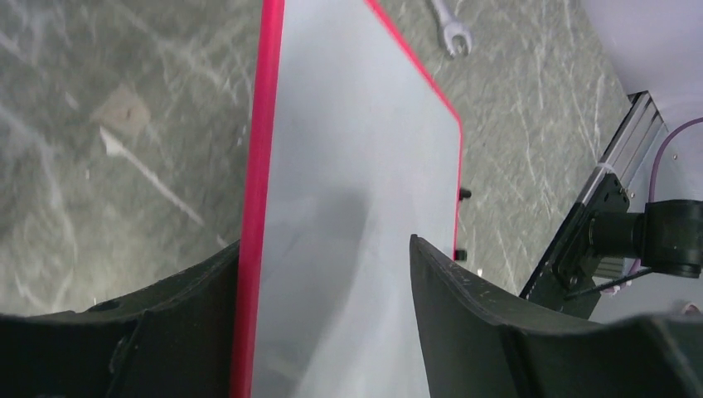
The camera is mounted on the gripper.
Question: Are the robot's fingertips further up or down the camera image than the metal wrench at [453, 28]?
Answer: down

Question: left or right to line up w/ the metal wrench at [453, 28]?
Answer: right

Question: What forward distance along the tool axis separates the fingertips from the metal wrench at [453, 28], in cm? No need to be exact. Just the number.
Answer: 33

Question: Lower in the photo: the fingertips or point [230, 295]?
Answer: point [230, 295]

